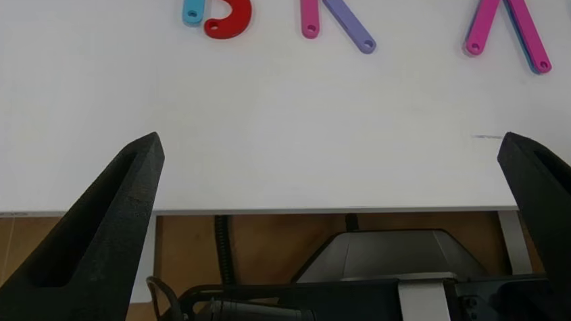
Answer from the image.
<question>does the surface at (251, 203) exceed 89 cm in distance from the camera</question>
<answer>no</answer>
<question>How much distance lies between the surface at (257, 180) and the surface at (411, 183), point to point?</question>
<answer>roughly 14.7 cm</answer>
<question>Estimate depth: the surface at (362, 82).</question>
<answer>roughly 44.8 cm</answer>
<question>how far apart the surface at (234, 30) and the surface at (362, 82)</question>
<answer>roughly 14.0 cm</answer>
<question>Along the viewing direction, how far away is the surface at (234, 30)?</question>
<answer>roughly 44.1 cm</answer>
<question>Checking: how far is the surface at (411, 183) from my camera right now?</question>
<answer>roughly 41.2 cm</answer>
